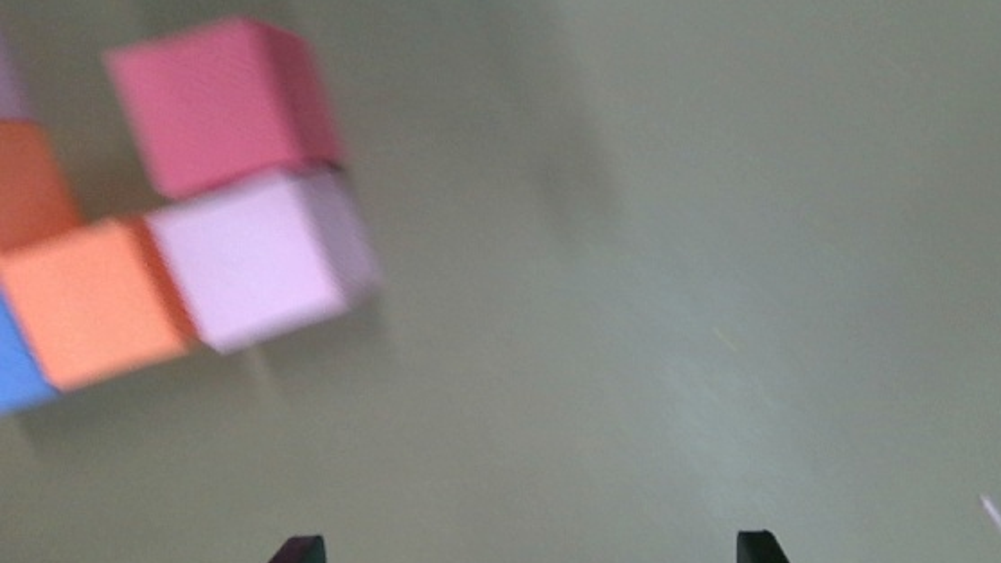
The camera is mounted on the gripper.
Turned upside down by a half turn, would the image show the deep pink block seen at (225, 103) in its right half? Answer: yes
Calling sorted(objects, key=lambda o: o.y) on pixel coordinates with y pointing down, which is last, the deep pink block seen at (225, 103) or the orange block seen at (94, 297)? Answer: the orange block
